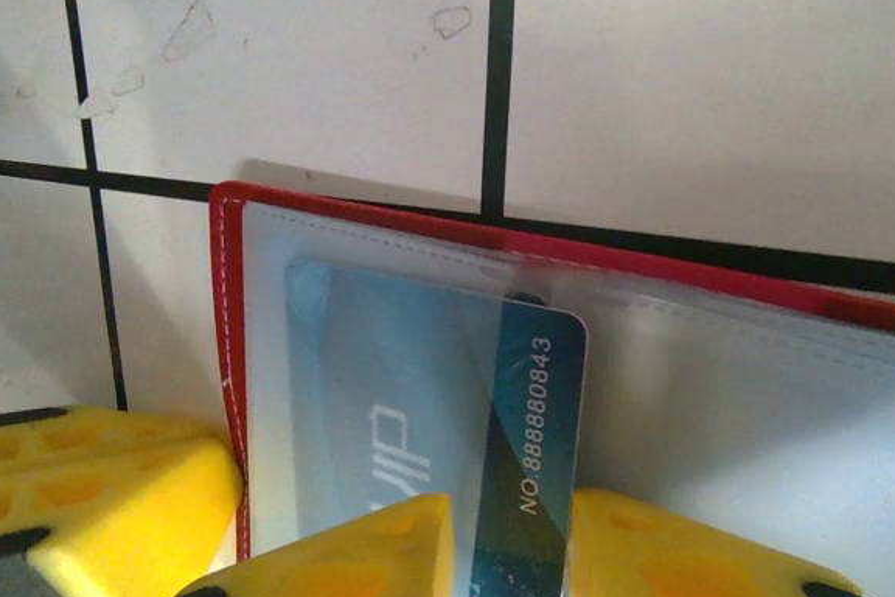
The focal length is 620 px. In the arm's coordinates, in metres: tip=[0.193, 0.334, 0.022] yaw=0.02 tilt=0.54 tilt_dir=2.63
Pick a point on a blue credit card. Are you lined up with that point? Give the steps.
Blue credit card: at (533, 450)
Where the gripper would land: (507, 525)
Gap right in the picture ≈ 0.005 m
Gap up in the picture ≈ 0.014 m
Picture right, in the arm's axes = (cos(yaw), sin(yaw)) = (cos(0.02), sin(0.02)) = (1.000, 0.020)
Picture up, in the arm's axes = (-sin(yaw), cos(yaw)) = (-0.020, 1.000)
Move = gap right × picture right + gap up × picture up = 0.005 × (1.000, 0.020) + 0.014 × (-0.020, 1.000) = (0.005, 0.014) m
Target = tip + move = (0.193, 0.334) + (0.005, 0.014) = (0.198, 0.348) m
Distance to move = √(0.005² + 0.014²) = 0.015 m
Lined up (within 0.02 m)? 0.015 < 0.02, so yes
